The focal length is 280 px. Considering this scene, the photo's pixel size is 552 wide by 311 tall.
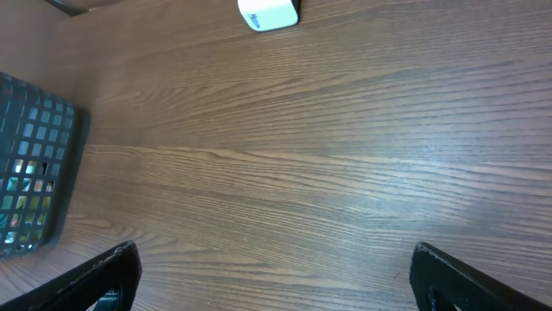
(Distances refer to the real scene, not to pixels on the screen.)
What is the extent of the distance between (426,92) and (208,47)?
0.394m

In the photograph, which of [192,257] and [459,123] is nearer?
[459,123]

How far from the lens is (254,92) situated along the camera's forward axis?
47.2 centimetres

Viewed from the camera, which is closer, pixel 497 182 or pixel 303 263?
pixel 497 182

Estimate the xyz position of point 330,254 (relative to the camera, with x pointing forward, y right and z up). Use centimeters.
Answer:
(36.9, 7.6, -13.2)

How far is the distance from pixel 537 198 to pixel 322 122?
0.254 meters

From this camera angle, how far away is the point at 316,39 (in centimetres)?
43.7

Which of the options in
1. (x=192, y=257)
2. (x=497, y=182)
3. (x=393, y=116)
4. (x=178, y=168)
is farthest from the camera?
(x=178, y=168)

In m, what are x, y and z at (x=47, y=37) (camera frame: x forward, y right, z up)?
(0.868, -0.707, 0.365)

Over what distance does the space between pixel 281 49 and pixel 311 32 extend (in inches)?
2.18

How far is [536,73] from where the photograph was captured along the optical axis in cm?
30.6

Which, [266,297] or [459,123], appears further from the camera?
[266,297]

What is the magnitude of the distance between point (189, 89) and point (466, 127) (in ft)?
1.498

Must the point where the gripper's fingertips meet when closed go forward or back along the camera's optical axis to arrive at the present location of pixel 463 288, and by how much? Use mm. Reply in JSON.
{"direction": "back", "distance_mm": 26}

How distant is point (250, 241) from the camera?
1.394ft

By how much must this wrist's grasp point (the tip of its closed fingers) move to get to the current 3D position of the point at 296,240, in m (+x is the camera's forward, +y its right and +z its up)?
(0.299, 0.032, -0.087)

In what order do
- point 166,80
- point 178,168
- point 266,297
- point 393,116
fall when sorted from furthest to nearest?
point 166,80, point 178,168, point 266,297, point 393,116

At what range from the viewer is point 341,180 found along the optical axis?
1.249 ft

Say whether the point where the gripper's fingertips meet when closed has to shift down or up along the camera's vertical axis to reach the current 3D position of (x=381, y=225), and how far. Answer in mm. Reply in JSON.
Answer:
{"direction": "down", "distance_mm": 54}

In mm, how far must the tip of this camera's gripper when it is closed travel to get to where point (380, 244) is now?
294

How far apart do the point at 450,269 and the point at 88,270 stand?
0.094m

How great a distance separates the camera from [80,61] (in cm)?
74.9

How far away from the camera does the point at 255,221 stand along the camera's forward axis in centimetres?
42.7

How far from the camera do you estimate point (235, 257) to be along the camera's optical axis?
1.415 feet

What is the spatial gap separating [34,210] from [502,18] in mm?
872

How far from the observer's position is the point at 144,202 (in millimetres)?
542

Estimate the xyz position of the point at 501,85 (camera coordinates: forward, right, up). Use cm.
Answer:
(31.9, 26.2, 7.9)
